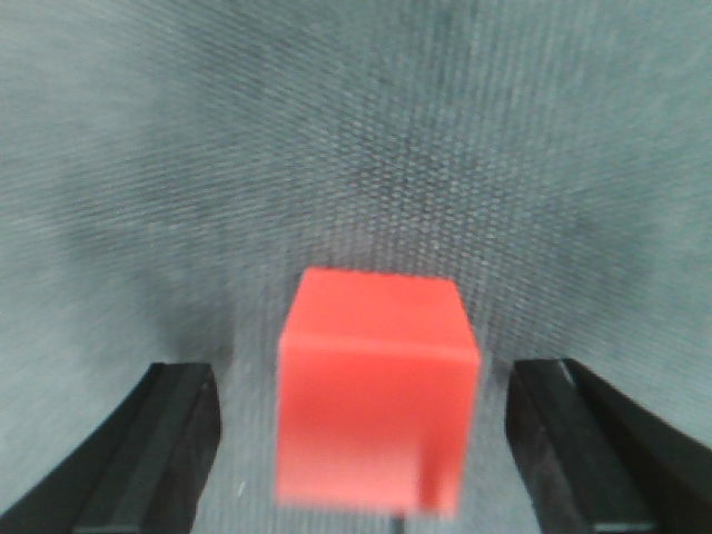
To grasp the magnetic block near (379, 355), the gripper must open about three centimetres.
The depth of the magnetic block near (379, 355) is nine centimetres.
